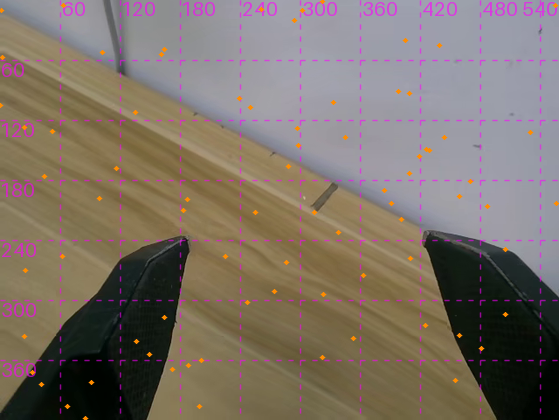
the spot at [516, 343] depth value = 0.064 m.
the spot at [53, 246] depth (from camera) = 0.242 m.
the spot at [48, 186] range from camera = 0.270 m.
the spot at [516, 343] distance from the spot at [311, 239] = 0.246 m.
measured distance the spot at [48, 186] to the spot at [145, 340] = 0.261 m.
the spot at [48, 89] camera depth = 0.334 m.
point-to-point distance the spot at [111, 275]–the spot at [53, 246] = 0.213 m.
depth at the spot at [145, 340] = 0.069 m.
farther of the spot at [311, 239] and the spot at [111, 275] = The spot at [311, 239].
